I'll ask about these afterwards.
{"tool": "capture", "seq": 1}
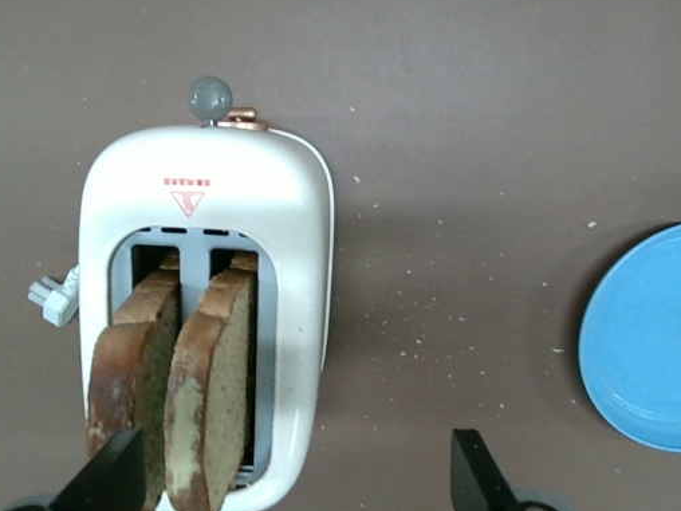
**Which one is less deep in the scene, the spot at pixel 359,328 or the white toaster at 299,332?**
The white toaster at 299,332

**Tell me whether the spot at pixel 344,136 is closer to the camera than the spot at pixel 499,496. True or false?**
False

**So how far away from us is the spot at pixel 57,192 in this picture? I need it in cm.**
~41.7 centimeters

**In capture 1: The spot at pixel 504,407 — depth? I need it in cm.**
~45.9 centimeters

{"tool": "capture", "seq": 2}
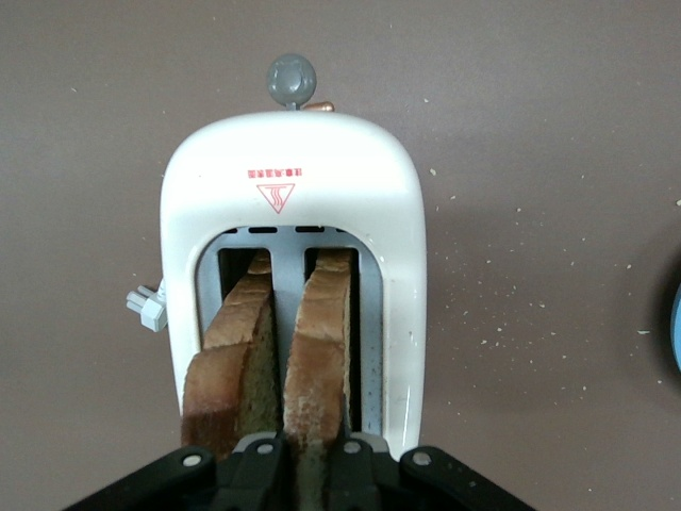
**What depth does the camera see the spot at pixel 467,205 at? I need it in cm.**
~33.5 centimeters

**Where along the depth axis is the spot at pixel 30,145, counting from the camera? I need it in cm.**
~34.7 centimeters

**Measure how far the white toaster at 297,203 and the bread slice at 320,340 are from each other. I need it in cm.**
~6.3 centimeters

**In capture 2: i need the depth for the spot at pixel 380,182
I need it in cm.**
~17.9 centimeters

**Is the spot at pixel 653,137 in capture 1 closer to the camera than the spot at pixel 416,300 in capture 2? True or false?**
False

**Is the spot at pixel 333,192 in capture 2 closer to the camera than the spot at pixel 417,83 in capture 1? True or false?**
True

